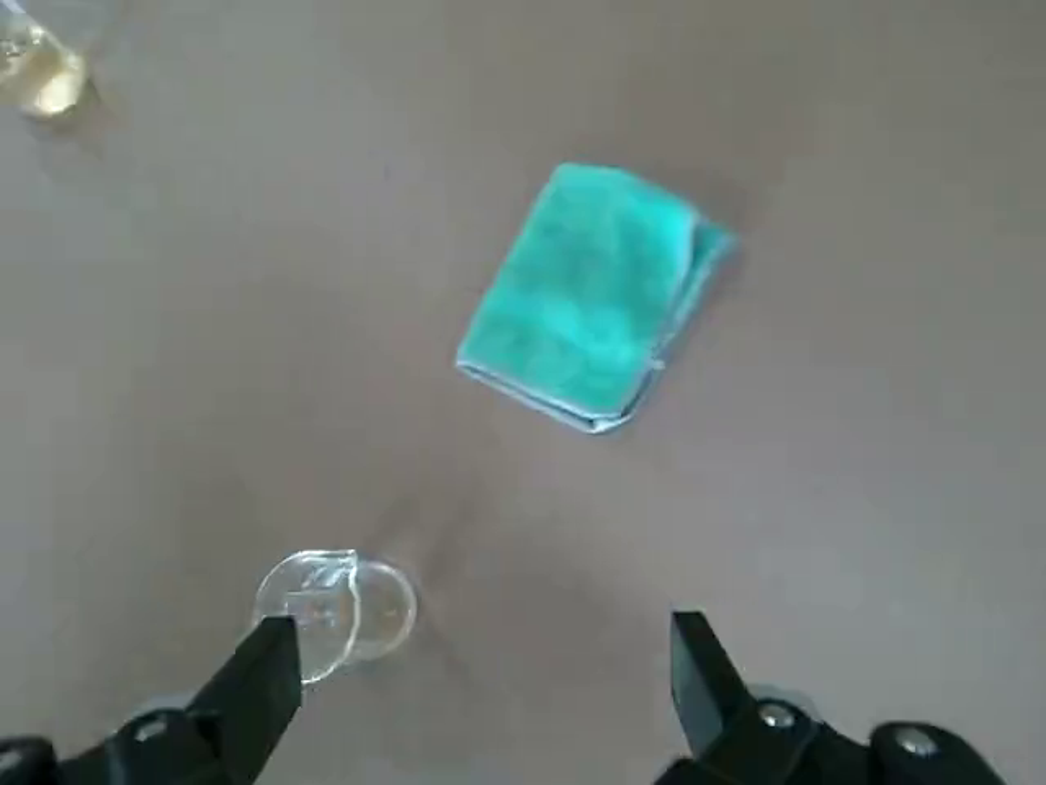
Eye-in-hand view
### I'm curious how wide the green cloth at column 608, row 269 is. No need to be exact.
About 0.11 m.

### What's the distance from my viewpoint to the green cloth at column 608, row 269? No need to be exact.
It's about 0.37 m away.

